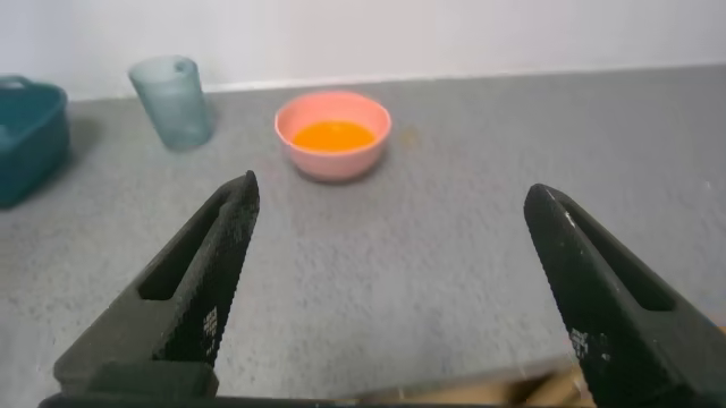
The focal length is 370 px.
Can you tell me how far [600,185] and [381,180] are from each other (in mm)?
298

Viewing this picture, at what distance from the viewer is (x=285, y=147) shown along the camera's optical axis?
44.8cm

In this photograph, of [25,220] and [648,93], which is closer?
[25,220]

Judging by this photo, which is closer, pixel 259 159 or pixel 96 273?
pixel 96 273

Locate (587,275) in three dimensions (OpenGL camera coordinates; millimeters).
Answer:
(55, -16, -88)

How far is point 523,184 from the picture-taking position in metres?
0.50

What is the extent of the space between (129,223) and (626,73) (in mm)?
928

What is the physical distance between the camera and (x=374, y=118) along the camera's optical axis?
50.2cm

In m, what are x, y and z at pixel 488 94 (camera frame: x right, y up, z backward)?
(0.234, 0.208, -0.672)

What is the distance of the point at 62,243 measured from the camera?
1.350 feet

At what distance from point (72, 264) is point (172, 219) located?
0.11 meters

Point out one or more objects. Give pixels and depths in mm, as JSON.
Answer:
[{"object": "liquid", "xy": [334, 135], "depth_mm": 525}]

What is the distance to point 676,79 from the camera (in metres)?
0.73

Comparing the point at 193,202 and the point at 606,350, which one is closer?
the point at 606,350

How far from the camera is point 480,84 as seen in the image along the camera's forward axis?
70.1cm

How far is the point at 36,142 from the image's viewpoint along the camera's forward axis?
0.43 meters

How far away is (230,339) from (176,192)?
231 millimetres

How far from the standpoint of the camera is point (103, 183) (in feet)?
1.59
